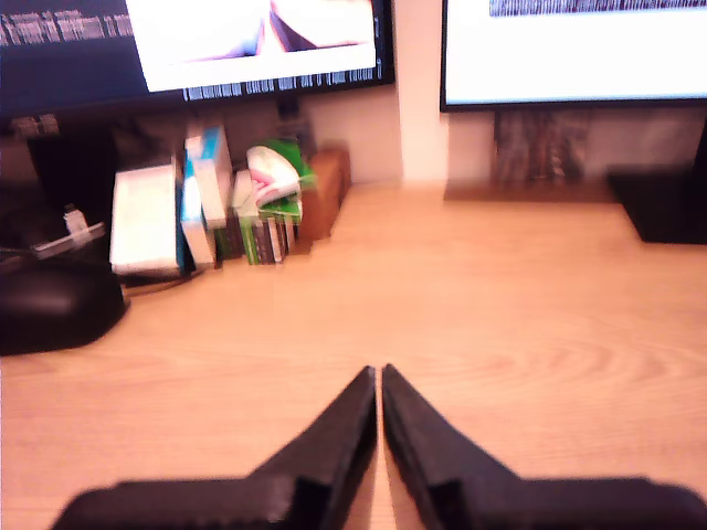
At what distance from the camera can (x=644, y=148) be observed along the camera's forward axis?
22.35 inches

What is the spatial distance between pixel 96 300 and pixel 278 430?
0.605ft

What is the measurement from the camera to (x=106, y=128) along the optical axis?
0.493 meters

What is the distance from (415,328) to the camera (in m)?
0.356

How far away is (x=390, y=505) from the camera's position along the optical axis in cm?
24.0

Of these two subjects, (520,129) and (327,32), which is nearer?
(327,32)

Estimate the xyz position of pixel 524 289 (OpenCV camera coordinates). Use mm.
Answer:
(123, 11, 389)

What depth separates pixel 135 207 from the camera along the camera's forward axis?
44.3cm

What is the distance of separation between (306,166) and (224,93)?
0.329 feet

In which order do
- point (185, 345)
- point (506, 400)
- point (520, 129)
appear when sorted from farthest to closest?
point (520, 129) > point (185, 345) > point (506, 400)

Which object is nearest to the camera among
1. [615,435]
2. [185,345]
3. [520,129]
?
[615,435]

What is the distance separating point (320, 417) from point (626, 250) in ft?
1.338

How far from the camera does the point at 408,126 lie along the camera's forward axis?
0.576 meters

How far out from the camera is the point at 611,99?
0.426m

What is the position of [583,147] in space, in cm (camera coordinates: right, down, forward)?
(24.6, -14.5, 56.8)

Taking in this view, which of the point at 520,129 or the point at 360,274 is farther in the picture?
the point at 520,129

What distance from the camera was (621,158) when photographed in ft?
1.890

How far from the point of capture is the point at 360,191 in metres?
0.590

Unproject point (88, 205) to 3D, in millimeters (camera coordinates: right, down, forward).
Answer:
(-278, -69, 503)

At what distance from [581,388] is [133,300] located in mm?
343

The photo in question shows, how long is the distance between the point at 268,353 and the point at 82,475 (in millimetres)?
125

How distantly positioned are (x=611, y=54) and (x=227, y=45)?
32.7 cm

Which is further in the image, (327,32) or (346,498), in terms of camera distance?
(327,32)
